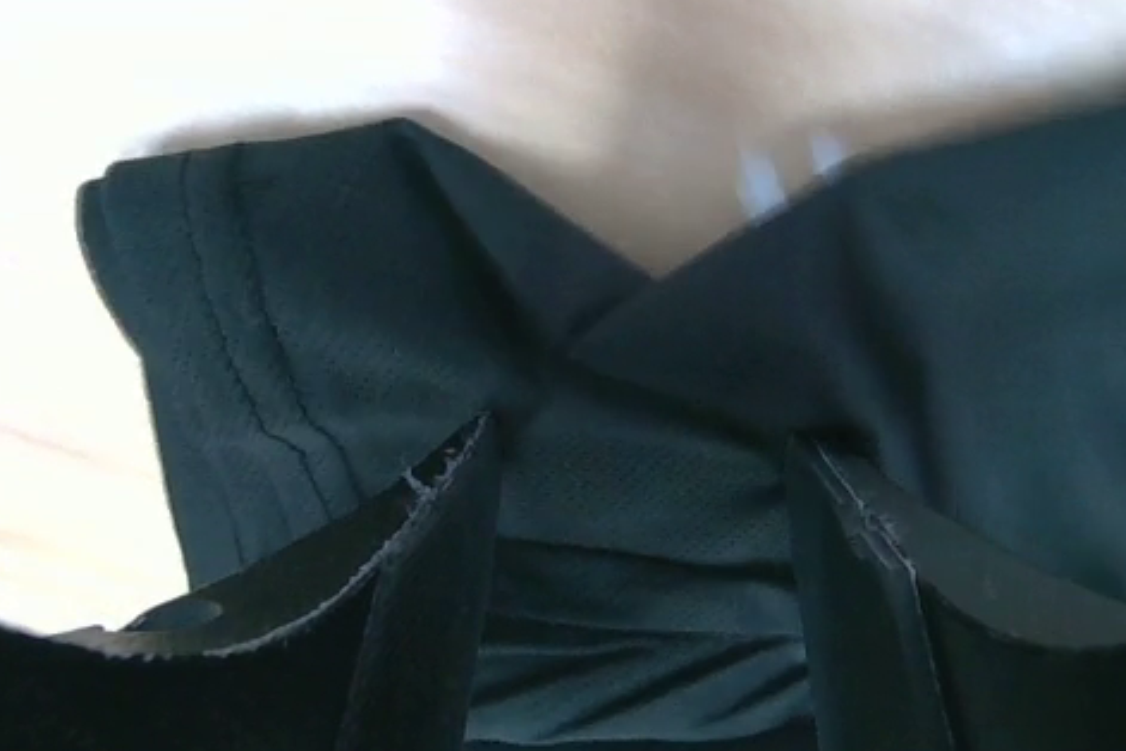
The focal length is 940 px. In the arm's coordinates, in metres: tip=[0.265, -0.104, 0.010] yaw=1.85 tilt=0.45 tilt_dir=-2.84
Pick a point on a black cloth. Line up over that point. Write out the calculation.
Black cloth: pixel (1124, 333)
Where the gripper would land: (651, 427)
Gap right in the picture ≈ 0.076 m
Gap up in the picture ≈ 0.018 m
Picture right, in the arm's axes = (cos(yaw), sin(yaw)) = (cos(1.85), sin(1.85)) = (-0.276, 0.961)
Picture up, in the arm's axes = (-sin(yaw), cos(yaw)) = (-0.961, -0.276)
Move = gap right × picture right + gap up × picture up = 0.076 × (-0.276, 0.961) + 0.018 × (-0.961, -0.276) = (-0.038, 0.068) m
Goal = tip + move = (0.265, -0.104) + (-0.038, 0.068) = (0.227, -0.036) m
Length of the move = √((-0.038)² + 0.068²) = 0.078 m
Lined up before moving (within 0.02 m)? 0.078 ≥ 0.02, so no
